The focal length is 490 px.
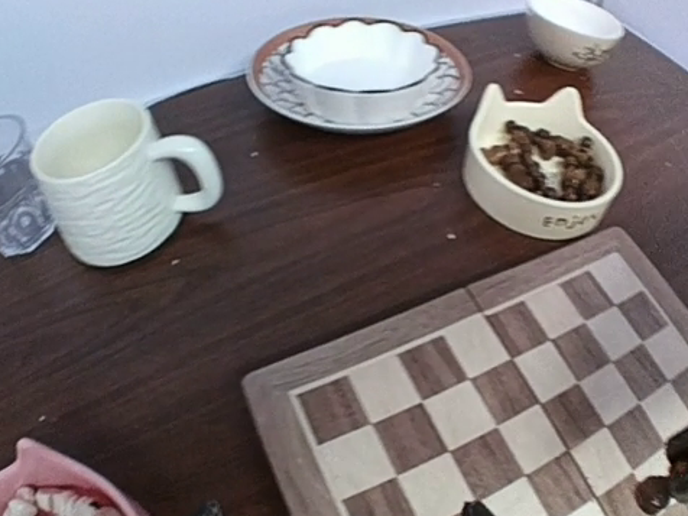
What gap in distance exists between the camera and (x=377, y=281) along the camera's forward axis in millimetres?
326

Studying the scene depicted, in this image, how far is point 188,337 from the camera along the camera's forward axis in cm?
29.9

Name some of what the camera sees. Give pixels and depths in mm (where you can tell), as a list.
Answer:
- cream mug [114,179]: 284 mm
- patterned plate [282,86]: 412 mm
- dark wooden table [152,349]: 293 mm
- cream cat-eared bowl [519,210]: 336 mm
- white scalloped dish [360,55]: 462 mm
- small bowl [573,31]

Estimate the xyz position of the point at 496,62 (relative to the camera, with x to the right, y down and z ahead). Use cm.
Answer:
(17.4, -22.4, 50.9)

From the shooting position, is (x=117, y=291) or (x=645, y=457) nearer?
(x=645, y=457)

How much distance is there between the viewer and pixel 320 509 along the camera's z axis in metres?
0.214

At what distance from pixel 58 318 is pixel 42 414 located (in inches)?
2.90

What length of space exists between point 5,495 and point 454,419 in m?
0.251

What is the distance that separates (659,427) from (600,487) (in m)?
0.057

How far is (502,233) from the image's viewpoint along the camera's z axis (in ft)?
1.154

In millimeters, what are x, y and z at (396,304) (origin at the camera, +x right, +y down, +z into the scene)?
(34, 30, 314)

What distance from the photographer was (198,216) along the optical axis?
14.36 inches

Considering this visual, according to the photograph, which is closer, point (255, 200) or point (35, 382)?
point (35, 382)

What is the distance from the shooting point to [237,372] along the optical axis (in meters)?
0.285

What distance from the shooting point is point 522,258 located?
33.8cm

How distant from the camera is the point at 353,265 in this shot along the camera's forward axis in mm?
334

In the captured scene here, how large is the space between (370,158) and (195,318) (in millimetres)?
196

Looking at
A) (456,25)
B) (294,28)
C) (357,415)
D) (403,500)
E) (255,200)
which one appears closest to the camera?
(403,500)
